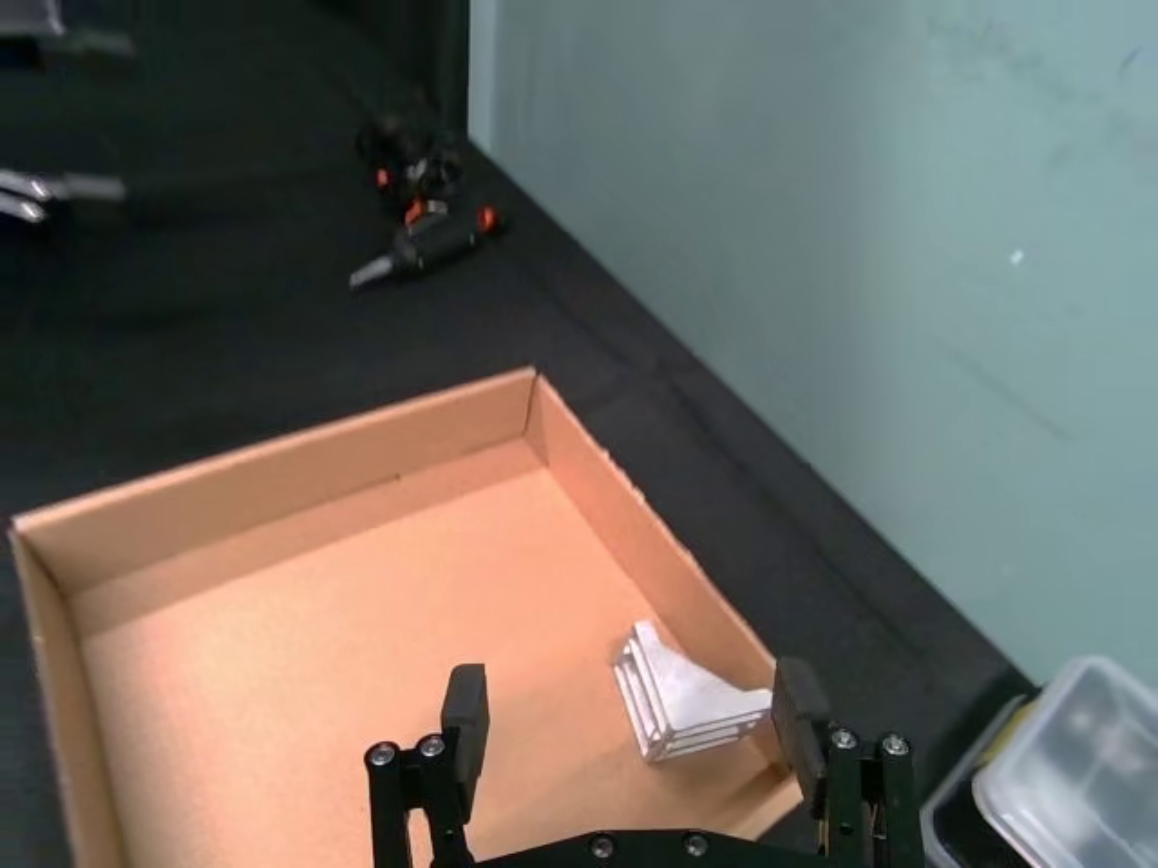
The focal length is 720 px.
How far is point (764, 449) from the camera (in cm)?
37.7
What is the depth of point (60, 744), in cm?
19.4
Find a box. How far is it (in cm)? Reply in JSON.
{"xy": [256, 613], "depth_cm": 26.3}
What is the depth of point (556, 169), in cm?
95.3
